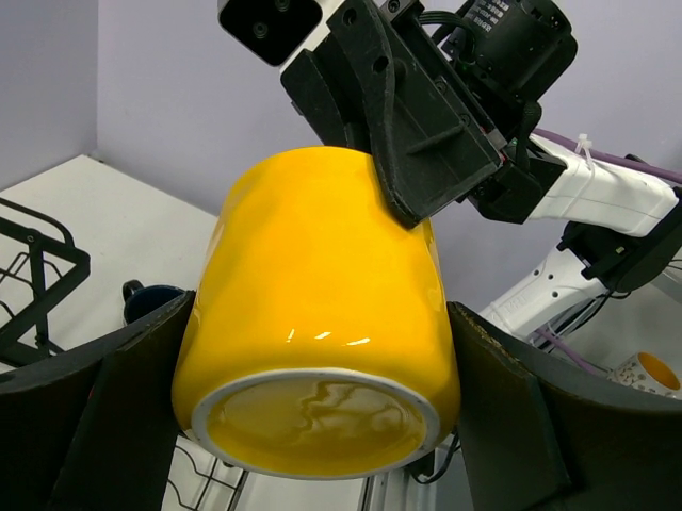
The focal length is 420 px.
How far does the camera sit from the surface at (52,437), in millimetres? 72 mm
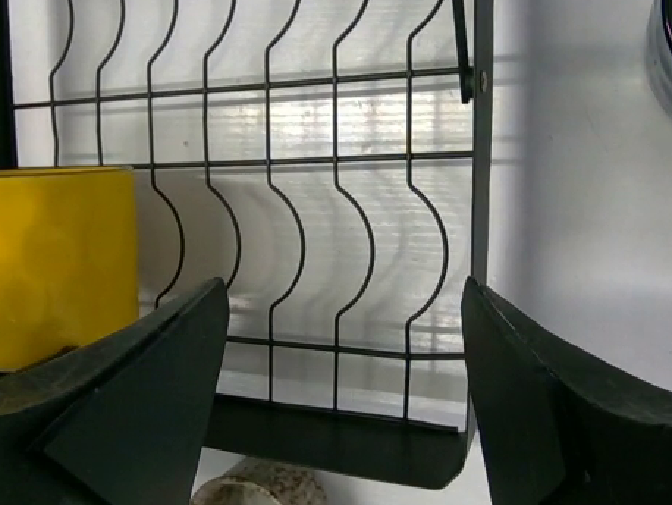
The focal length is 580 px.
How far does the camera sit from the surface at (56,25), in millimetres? 355 mm
